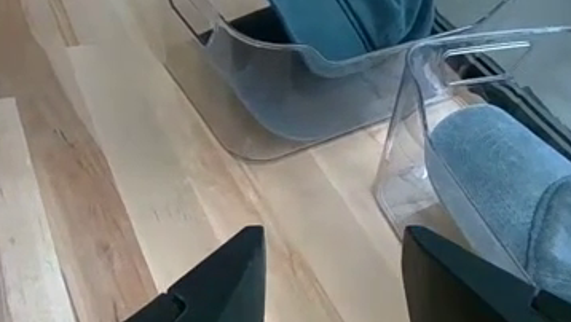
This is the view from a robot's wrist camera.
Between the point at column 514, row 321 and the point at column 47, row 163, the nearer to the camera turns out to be the point at column 514, row 321.
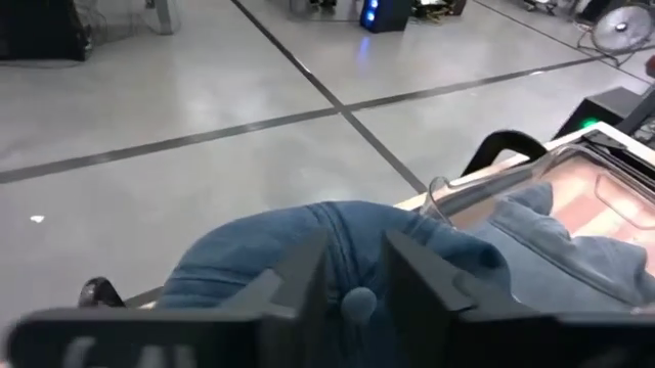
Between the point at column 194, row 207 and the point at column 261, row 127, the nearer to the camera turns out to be the point at column 194, row 207.
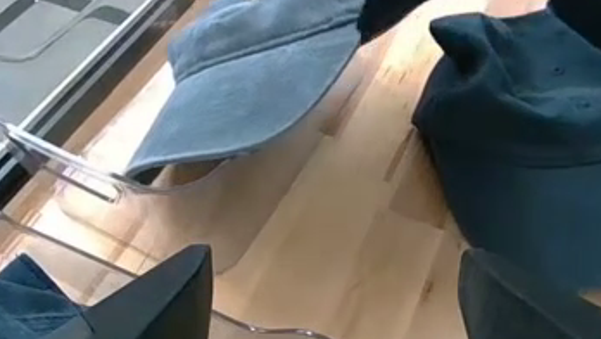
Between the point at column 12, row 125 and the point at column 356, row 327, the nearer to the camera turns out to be the point at column 356, row 327.
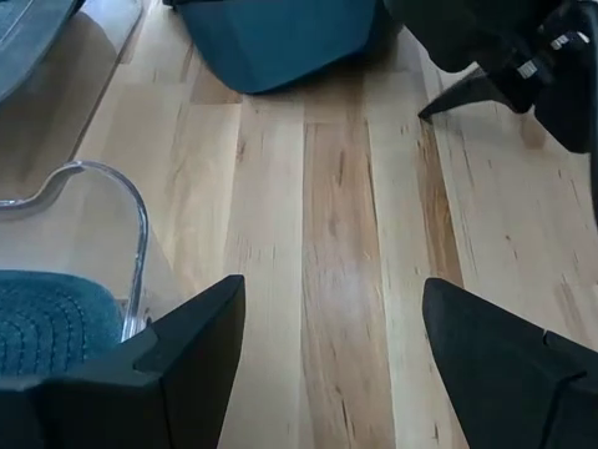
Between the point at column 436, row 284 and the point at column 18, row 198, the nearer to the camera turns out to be the point at column 436, row 284.
